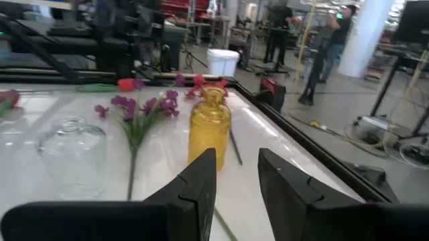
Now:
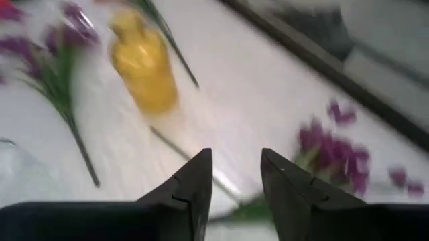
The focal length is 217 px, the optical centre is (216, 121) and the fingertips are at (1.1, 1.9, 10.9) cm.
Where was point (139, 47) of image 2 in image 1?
[213, 111]
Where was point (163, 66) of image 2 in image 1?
[224, 129]
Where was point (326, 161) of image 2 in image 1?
out of view
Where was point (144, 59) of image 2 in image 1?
[213, 116]
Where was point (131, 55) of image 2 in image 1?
[205, 112]
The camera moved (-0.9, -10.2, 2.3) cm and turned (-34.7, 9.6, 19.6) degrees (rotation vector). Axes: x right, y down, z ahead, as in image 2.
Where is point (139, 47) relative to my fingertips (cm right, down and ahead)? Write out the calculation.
Match in image 1: (213, 111)
Lens distortion: small
With the camera's turn undone = (213, 111) rotated by (34.7, -9.6, -19.6) degrees = (139, -34)
Disparity in y = -34 - 47 = -81 px
Pixels from centre = -34 - 121 = -155 px
Depth = (focal length * move down - pixels from centre * move ahead) / disparity = (217 * (-10.2) - (-155) * 2.3) / (-81) = (-2213.4 - (-356.5)) / (-81) = -1856.9 / (-81) = 22.9 cm
Right of the camera = (x - centre x) * depth / focal length = (139 - 216) * 22.9 / 217 = -8.1 cm
Down from the camera = (y - centre y) * depth / focal length = (47 - 121) * 22.9 / 217 = -7.8 cm
From the fingertips = (right, down, depth) - fingertips = (-8.1, -7.8, 22.9) - (1.1, 1.9, 10.9) = (-9.2, -9.7, 12.0) cm
Between the fingers? no
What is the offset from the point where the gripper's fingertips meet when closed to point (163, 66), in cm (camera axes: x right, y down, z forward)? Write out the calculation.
Match in image 1: (224, 129)
Lens distortion: small
With the camera's turn undone = (224, 129) rotated by (34.7, -9.6, -19.6) degrees = (162, -12)
Disparity in y = -12 - 66 = -78 px
Pixels from centre = -12 - 121 = -133 px
Depth = (focal length * move down - pixels from centre * move ahead) / disparity = (217 * (-10.2) - (-133) * 2.3) / (-78) = (-2213.4 - (-305.9)) / (-78) = -1907.5 / (-78) = 24.5 cm
Right of the camera = (x - centre x) * depth / focal length = (163 - 216) * 24.5 / 217 = -6.0 cm
Down from the camera = (y - centre y) * depth / focal length = (66 - 121) * 24.5 / 217 = -6.2 cm
From the fingertips = (right, down, depth) - fingertips = (-6.0, -6.2, 24.5) - (1.1, 1.9, 10.9) = (-7.1, -8.1, 13.6) cm
Between the fingers? no
